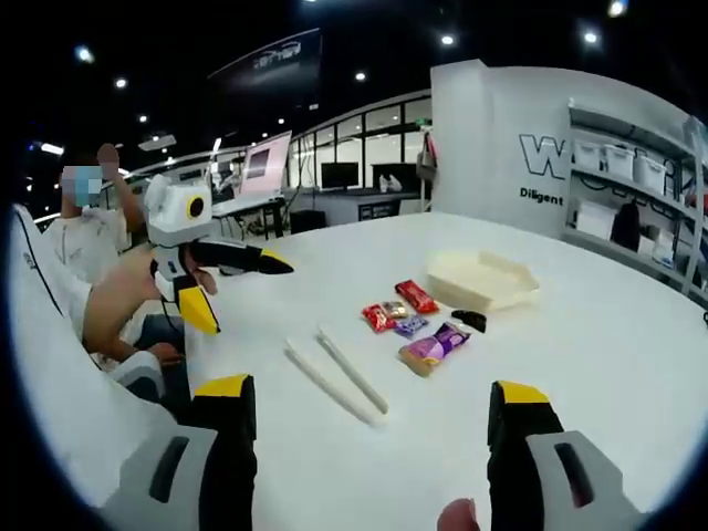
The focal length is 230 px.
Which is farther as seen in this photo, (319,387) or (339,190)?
(339,190)

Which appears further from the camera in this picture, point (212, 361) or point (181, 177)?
point (181, 177)

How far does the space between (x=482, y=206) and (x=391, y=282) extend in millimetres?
2633

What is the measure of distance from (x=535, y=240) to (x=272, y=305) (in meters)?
0.922

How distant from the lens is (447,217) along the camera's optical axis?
1.102 meters

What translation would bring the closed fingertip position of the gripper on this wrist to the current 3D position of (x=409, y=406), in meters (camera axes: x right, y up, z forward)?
(0.025, -0.058, 0.052)

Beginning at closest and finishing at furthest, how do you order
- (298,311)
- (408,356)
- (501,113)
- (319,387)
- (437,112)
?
(319,387) < (408,356) < (298,311) < (501,113) < (437,112)

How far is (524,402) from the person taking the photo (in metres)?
0.072

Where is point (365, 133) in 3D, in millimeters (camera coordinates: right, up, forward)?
(-53, 3018, 4274)

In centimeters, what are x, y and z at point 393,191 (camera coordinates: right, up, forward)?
(29.9, 100.4, 264.6)

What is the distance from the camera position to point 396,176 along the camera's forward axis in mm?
3217

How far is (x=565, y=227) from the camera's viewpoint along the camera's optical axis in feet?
5.499

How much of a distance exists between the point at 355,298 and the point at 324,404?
0.650 ft

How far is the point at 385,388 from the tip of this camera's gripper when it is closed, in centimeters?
8.7

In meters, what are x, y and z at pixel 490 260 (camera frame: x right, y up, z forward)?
(0.260, 0.034, 0.449)

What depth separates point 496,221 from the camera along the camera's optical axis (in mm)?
2549

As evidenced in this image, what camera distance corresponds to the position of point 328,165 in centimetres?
289.1

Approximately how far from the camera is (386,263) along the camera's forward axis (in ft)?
1.630

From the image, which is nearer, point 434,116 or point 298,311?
point 298,311

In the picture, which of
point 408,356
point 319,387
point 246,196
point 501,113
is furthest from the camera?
point 501,113

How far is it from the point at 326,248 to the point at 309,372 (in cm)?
42.6

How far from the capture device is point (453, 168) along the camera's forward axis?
8.418 ft

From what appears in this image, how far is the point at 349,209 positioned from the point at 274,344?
238.2cm

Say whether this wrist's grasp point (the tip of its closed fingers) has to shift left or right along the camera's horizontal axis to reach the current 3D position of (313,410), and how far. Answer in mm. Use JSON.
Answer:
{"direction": "left", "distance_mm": 58}

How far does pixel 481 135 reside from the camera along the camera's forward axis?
2189mm

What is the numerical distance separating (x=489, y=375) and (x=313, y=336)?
8.10 inches

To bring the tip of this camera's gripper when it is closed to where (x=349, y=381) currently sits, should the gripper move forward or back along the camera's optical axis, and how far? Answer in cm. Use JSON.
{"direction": "forward", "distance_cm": 8.1}
